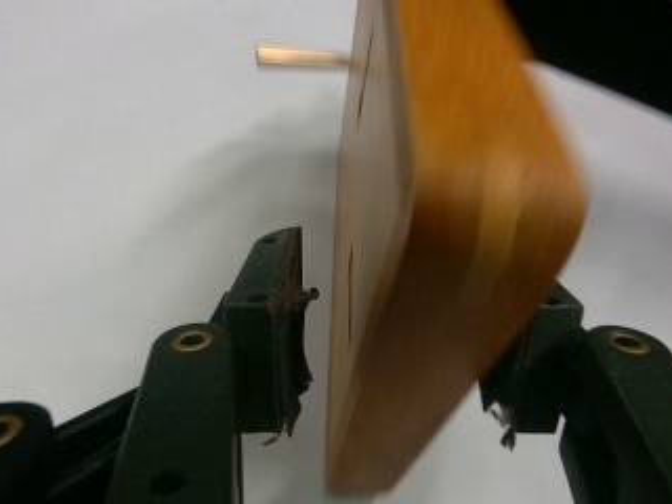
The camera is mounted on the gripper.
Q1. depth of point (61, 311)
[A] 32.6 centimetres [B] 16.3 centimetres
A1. [B] 16.3 centimetres

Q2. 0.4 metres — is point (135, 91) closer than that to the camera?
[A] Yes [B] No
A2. [A] Yes

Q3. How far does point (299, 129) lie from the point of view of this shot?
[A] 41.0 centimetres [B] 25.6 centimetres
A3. [B] 25.6 centimetres

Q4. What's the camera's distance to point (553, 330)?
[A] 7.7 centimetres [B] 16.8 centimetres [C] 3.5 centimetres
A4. [A] 7.7 centimetres

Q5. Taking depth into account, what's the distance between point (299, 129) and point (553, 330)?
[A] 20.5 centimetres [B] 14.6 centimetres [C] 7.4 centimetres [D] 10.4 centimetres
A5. [A] 20.5 centimetres

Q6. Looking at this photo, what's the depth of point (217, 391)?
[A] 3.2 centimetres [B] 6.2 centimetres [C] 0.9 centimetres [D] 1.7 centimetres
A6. [B] 6.2 centimetres

